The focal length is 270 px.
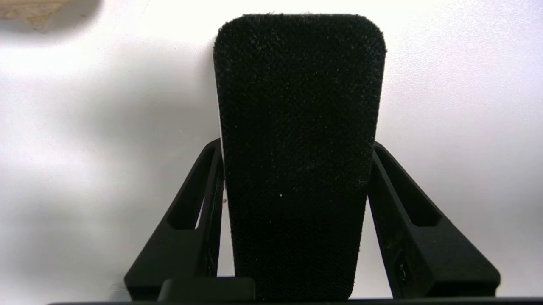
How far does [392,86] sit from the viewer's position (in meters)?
0.12

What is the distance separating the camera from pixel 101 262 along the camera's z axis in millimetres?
170

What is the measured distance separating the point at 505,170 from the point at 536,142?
0.062ft

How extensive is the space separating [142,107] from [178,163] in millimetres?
32

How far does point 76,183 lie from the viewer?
0.474 feet

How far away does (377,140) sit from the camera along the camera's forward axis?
0.14 metres

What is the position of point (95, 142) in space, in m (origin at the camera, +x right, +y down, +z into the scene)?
(-0.086, -0.004, 0.134)

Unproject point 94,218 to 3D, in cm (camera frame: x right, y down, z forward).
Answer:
(-9.9, 3.9, 15.5)

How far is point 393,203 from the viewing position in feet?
0.30

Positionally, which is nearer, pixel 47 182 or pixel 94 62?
pixel 94 62

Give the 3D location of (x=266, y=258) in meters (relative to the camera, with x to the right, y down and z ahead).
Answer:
(-0.001, 0.042, 0.106)

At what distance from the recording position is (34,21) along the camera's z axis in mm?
109

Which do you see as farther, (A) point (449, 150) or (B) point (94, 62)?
(A) point (449, 150)

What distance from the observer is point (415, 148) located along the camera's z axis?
138mm

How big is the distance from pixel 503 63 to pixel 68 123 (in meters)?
0.20

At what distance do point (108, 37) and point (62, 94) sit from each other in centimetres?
3.6

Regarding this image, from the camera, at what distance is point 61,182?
144mm

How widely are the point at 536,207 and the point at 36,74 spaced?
26.6 cm

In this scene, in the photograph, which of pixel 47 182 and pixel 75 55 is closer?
pixel 75 55

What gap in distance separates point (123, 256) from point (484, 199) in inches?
8.46

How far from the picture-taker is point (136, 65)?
119 mm
